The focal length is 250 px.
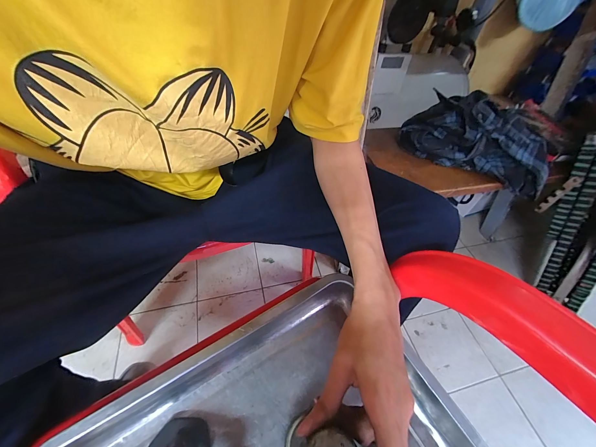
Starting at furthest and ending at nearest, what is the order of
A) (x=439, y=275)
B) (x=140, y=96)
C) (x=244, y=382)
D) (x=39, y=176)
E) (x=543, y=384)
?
(x=543, y=384), (x=39, y=176), (x=244, y=382), (x=439, y=275), (x=140, y=96)

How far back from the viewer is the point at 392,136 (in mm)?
672

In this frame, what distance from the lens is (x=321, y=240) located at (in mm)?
415

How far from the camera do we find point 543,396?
68.7 centimetres

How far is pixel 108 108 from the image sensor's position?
22.4 cm

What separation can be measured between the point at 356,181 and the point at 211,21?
0.215 meters

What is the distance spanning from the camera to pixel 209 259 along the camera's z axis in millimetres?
863

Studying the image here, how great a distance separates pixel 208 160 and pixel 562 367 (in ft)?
1.254

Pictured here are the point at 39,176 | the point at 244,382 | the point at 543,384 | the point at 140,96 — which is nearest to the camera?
the point at 140,96

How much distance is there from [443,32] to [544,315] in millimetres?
1133

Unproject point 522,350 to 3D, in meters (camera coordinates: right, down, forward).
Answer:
(0.182, 0.103, 0.204)

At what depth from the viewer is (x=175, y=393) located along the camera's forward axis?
0.285 m

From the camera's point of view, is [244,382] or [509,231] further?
[509,231]

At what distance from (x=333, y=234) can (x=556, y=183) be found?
0.655 meters

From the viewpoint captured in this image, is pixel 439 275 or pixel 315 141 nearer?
pixel 439 275

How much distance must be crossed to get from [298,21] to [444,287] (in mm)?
297

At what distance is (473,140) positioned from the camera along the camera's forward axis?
1.809ft

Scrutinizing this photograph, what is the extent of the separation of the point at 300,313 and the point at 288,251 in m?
0.559

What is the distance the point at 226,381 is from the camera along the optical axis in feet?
0.999

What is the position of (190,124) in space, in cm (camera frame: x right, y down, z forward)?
(-10.2, -9.4, 23.8)

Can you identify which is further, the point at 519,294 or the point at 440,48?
the point at 440,48

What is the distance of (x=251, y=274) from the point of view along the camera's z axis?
84.3 centimetres

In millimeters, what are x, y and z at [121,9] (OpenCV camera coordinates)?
(-119, -143, 168)
